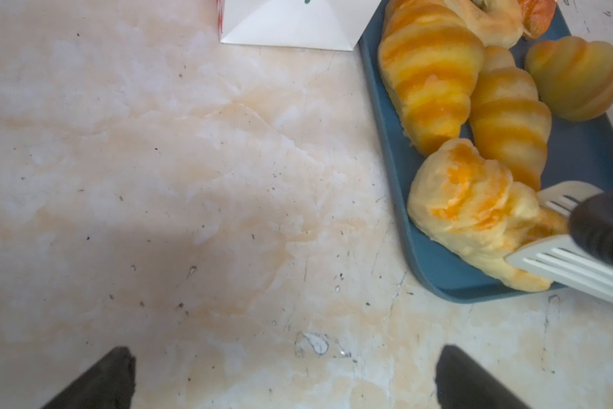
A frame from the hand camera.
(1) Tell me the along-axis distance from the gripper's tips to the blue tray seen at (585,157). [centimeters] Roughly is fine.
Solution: 22 cm
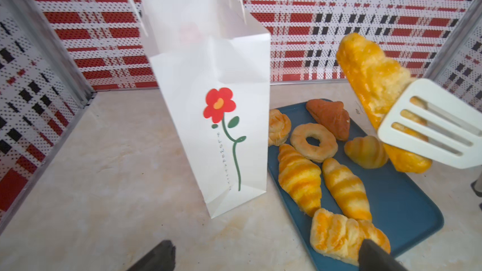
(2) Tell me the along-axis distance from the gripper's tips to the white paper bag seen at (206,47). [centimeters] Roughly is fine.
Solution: 12 cm
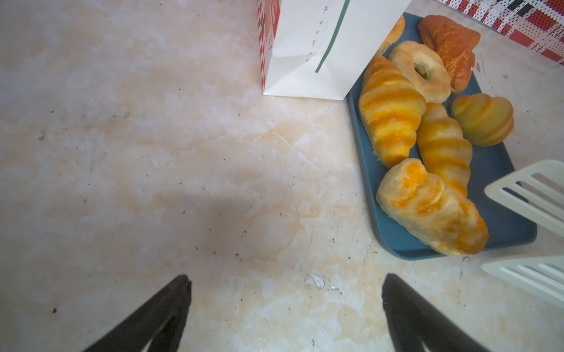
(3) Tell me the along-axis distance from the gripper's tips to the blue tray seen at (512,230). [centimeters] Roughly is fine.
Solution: 15 cm
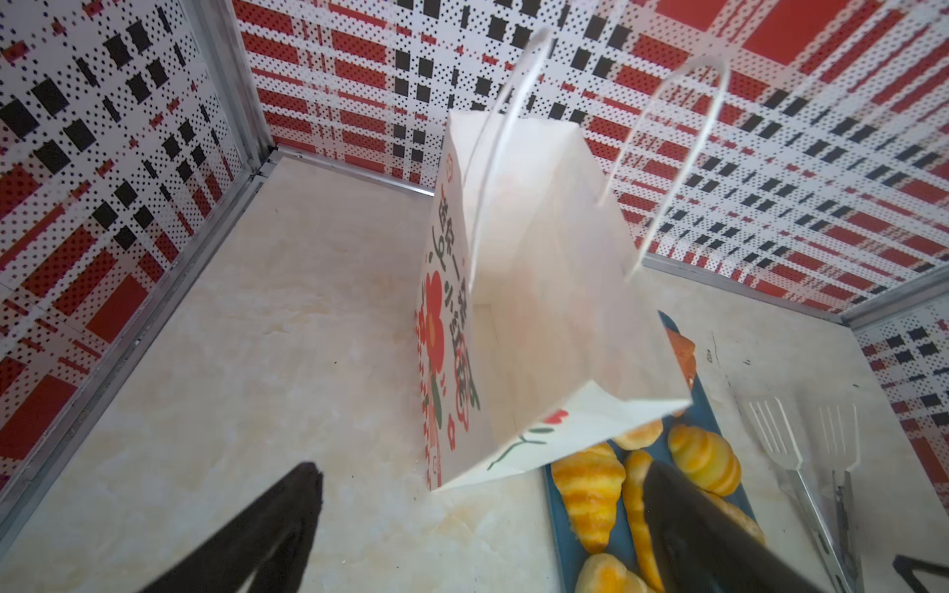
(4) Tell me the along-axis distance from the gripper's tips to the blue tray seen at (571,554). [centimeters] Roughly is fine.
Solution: 14 cm
